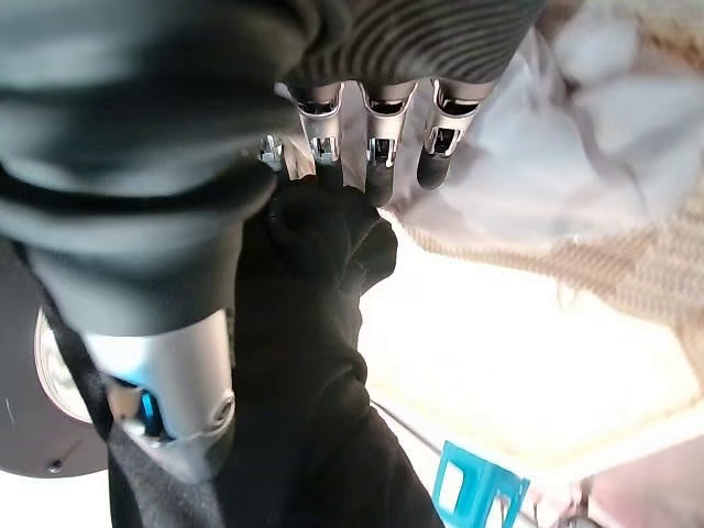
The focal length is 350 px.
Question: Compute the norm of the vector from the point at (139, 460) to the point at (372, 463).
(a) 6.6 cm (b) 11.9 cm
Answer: a

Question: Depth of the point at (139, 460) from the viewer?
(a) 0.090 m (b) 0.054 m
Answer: a

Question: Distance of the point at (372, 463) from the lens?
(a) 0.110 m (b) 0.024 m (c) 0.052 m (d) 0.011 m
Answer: a

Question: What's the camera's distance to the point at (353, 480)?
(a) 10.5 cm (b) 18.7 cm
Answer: a

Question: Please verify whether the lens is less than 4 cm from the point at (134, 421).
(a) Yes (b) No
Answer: b

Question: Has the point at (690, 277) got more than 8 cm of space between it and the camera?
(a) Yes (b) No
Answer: a

